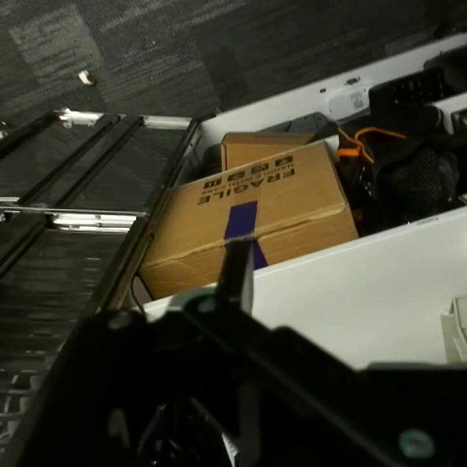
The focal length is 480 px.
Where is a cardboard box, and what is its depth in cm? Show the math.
Location: (272, 202)
Edges: (150, 248), (341, 189)
Size in the image = sqrt((341 - 150)^2 + (248 - 189)^2) = 200 px
Physical size ≈ 31.6 cm
Depth = focal length * physical size / size in the image = 480 * 31.6 / 200 = 75.8 cm
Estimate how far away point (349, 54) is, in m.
1.455
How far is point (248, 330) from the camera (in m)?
0.101
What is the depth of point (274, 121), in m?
1.359
